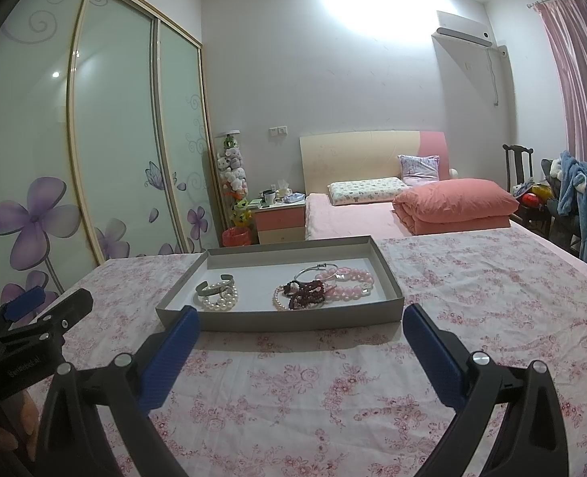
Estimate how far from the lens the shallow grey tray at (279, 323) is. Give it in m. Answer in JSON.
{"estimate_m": 0.279}
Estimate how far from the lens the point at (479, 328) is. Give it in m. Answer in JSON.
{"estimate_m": 0.219}
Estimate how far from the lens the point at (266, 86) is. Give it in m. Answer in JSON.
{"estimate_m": 2.053}
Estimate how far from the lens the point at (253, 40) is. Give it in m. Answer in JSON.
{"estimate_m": 1.876}
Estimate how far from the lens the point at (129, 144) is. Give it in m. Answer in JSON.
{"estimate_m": 1.141}
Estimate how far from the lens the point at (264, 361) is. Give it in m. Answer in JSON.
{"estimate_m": 0.244}
